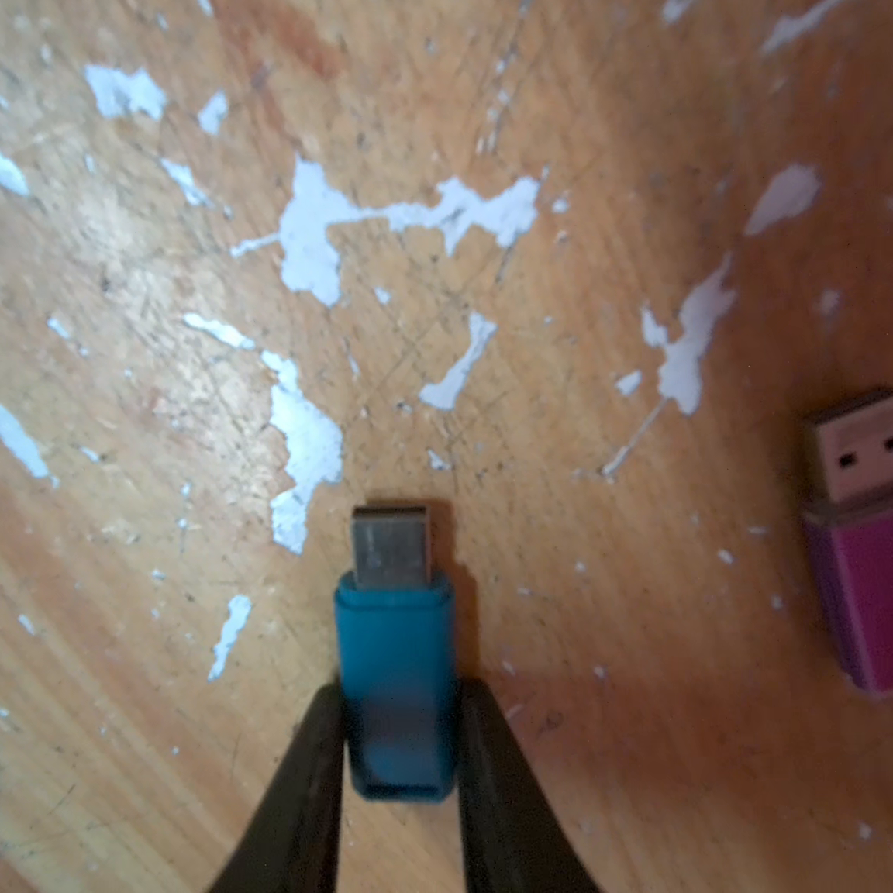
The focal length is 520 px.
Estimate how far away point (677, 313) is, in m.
0.076
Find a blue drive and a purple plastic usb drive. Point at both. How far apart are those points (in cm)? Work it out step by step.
Blue drive: pixel (395, 626), depth ≈ 8.5 cm
Purple plastic usb drive: pixel (876, 519), depth ≈ 7.6 cm
Difference in the image plane ≈ 7.3 cm
Depth difference = 8.5 − 7.6 = 0.9 cm
Distance = √(difference in the image plane² + depth difference²) = √(7.3² + 0.9²) = 7.4 cm
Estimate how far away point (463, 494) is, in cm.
8.6
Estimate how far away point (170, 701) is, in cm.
10.2
